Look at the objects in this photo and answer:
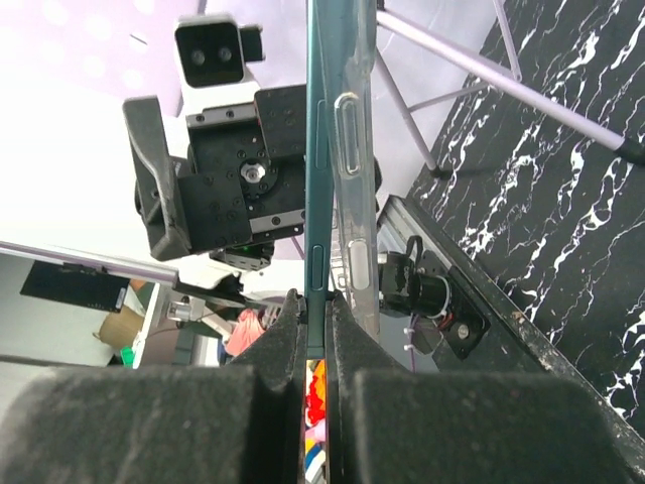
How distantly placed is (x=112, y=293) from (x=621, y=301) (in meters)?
0.959

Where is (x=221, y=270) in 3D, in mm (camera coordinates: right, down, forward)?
(-138, 33, 537)

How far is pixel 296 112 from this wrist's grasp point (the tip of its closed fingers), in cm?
14.4

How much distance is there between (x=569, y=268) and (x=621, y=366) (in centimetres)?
10.9

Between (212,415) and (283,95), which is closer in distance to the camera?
(212,415)

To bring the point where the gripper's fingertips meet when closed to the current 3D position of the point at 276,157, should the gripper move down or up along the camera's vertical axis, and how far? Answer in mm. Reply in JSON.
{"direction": "up", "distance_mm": 75}

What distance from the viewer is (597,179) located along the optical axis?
16.35 inches

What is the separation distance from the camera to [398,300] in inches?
21.45

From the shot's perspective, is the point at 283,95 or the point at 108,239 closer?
the point at 283,95

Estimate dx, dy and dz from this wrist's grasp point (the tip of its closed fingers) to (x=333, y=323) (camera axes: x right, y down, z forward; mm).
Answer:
(4, 1, -41)

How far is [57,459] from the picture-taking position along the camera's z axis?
0.030 m

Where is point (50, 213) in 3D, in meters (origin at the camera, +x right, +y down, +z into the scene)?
(-0.513, -0.062, 0.736)

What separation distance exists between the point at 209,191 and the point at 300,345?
165mm

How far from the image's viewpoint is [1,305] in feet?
9.769

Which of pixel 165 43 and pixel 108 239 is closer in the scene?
pixel 165 43

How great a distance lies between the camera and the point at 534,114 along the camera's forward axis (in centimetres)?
52.1

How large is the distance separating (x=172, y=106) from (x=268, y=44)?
0.250m

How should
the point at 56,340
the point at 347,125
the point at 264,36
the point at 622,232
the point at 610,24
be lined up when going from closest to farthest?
the point at 347,125, the point at 622,232, the point at 610,24, the point at 264,36, the point at 56,340

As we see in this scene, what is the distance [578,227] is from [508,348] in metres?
0.161

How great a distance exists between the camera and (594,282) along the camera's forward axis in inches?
15.44

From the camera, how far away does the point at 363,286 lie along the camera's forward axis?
0.438 ft

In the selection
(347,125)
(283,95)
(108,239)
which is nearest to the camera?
(347,125)

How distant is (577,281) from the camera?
40.8 cm

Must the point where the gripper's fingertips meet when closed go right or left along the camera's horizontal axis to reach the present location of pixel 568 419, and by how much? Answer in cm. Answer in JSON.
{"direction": "right", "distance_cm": 2.2}

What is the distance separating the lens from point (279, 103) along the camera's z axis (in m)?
0.246

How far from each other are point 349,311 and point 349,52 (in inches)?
2.77

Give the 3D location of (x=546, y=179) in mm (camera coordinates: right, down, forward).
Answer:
(272, -80, 477)
